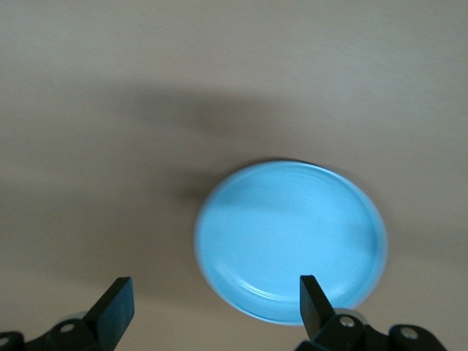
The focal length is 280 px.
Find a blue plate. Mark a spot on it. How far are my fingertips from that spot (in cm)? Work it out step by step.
Where the fingertips would meet: at (217, 279), depth ~ 16.4 cm
Blue plate: at (281, 221), depth ~ 31.3 cm
Ahead = object depth - fingertip depth = 31.3 - 16.4 = 14.9 cm
Right of the fingertips ~ 6.2 cm
Down from the fingertips ~ -1.1 cm
Distance = sqrt(ahead**2 + right**2 + down**2) = sqrt(14.9**2 + 6.2**2 + (-1.1)**2) = 16.2 cm
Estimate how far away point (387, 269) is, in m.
0.316
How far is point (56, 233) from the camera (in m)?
0.370
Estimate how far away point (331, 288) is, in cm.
32.2
